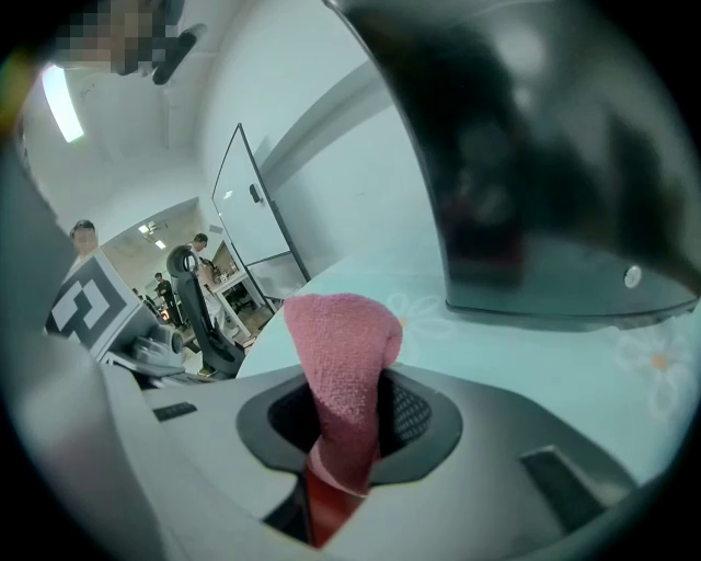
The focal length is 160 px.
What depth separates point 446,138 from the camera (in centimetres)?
9.9

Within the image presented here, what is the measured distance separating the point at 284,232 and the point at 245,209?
0.466m

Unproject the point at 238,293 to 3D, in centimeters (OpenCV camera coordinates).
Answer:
(-214.7, 27.9, 279.6)

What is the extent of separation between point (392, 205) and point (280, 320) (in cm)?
69.9

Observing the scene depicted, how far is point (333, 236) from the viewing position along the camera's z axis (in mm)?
1086

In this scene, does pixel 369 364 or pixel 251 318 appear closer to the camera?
pixel 369 364

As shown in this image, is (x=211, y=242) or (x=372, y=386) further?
(x=211, y=242)

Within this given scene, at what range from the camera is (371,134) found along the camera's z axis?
0.617 metres

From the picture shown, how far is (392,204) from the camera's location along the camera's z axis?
749 millimetres

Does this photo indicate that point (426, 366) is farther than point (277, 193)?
No

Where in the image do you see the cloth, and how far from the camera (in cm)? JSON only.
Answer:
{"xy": [341, 363], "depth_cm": 7.2}

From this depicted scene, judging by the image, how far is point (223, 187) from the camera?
1.105 meters

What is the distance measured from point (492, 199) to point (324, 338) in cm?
15.9

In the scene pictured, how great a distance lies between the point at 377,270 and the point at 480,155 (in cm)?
35.4

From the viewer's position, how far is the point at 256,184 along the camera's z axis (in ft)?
2.679

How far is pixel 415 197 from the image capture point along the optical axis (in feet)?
2.191

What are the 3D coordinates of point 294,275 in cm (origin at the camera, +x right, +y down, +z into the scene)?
(-58.2, -3.0, 164.7)

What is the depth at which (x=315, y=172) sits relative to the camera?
900 mm
